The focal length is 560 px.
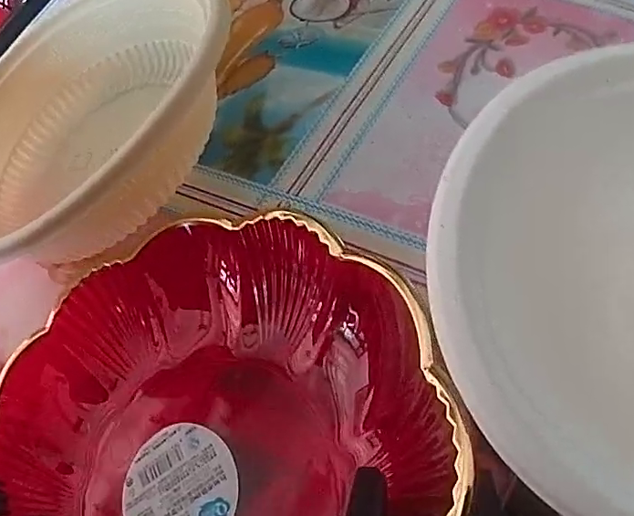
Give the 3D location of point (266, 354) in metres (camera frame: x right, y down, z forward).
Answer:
(-0.014, 0.027, 0.155)

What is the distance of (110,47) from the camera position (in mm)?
240

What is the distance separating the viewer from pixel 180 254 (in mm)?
159

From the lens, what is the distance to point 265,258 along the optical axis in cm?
15.1

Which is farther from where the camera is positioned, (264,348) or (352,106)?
(352,106)

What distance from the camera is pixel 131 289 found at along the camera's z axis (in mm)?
163

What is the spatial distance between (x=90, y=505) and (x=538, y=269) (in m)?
0.147

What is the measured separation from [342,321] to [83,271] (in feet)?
0.406

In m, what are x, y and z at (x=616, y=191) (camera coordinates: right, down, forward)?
(0.081, -0.021, 0.139)

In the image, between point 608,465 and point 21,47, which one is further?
point 21,47

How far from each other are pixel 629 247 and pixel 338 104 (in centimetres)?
11.7

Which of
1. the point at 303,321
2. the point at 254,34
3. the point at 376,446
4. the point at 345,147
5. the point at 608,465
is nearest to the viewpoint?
the point at 608,465

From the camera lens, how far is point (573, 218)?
0.137m

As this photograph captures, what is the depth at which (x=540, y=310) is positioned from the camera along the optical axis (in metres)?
0.126

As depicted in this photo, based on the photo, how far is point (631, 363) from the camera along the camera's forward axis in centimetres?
13.2

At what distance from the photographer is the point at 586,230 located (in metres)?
0.140

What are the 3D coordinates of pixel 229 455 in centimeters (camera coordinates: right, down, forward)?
(-2.5, 5.3, 14.7)

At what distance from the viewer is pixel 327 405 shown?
0.142 m

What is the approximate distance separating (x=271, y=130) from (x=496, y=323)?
13.0 centimetres

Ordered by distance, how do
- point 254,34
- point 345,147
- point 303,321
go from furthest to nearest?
point 254,34
point 345,147
point 303,321

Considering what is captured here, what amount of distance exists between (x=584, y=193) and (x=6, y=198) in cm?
22.9

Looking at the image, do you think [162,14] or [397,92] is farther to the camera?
[162,14]

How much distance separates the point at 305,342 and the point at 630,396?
0.089 metres
